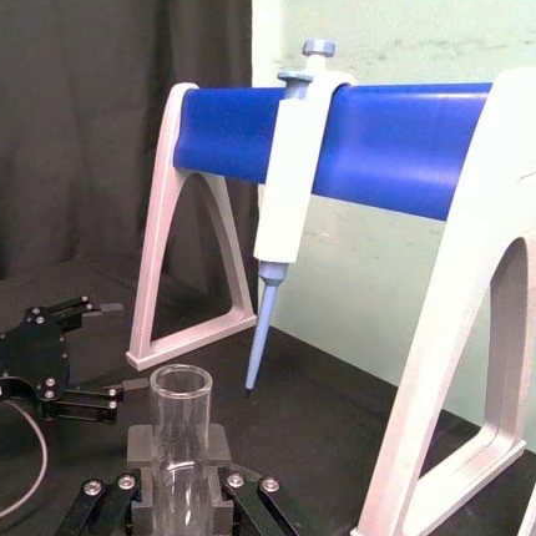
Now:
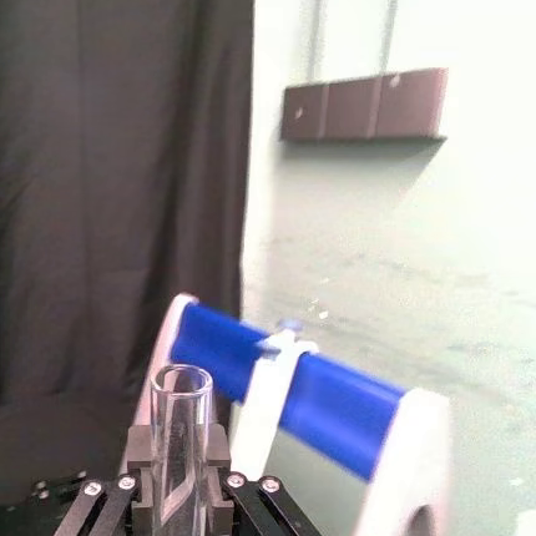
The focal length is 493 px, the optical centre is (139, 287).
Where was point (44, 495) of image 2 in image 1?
[40, 320]
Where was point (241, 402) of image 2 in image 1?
[262, 180]
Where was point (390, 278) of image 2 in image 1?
[434, 62]
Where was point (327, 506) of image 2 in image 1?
[368, 346]
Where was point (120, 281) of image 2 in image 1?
[115, 125]
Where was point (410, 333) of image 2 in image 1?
hidden
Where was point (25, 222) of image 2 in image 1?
out of view
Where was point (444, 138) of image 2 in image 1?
out of view
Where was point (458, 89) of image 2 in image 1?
out of view
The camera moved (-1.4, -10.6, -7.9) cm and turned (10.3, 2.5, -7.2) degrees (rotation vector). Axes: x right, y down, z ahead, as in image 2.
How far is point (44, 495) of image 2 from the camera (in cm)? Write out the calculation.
Same point in image 1: (40, 320)
Lens distortion: small
With the camera's turn undone = (40, 320) rotated by (-10.3, -2.5, 7.2) degrees = (5, 397)
Shift in y = 397 - 495 = -98 px
Pixels from centre = 397 - 287 = 110 px
Depth = (focal length × move down - pixels from centre × move ahead) / shift = (493 × (-10.6) - 110 × (-7.9)) / (-98) = (-5225.8 - (-869)) / (-98) = -4356.8 / (-98) = 44.5 cm
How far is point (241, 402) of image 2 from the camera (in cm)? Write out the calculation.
Same point in image 1: (262, 180)
Lens distortion: small
With the camera's turn undone = (262, 180) rotated by (-10.3, -2.5, 7.2) degrees = (244, 285)
Shift in y = 285 - 402 = -117 px
Pixels from centre = 285 - 287 = -2 px
Depth = (focal length × move down - pixels from centre × move ahead) / shift = (493 × (-10.6) - (-2) × (-7.9)) / (-117) = (-5225.8 - 15.8) / (-117) = -5241.6 / (-117) = 44.8 cm
